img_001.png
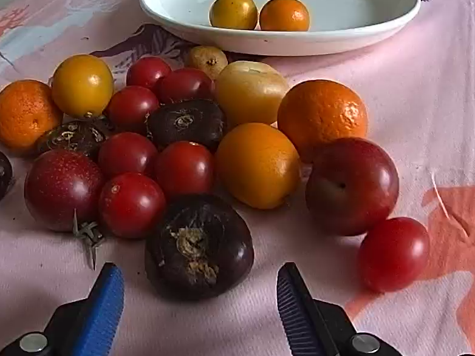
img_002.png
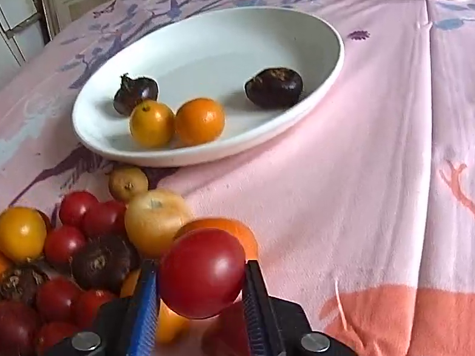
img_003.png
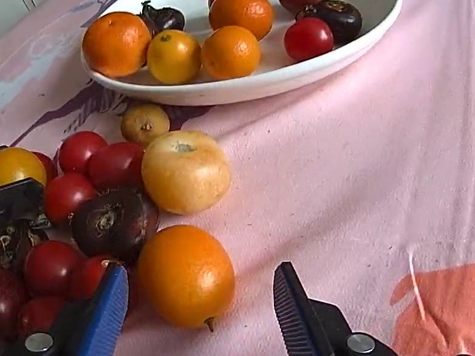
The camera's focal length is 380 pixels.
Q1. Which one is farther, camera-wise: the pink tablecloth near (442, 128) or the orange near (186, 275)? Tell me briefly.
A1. I'd go with the pink tablecloth.

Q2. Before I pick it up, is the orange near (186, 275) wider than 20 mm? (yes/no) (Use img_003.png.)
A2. Yes.

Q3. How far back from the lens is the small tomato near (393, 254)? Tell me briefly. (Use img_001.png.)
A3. Looks like 123 mm.

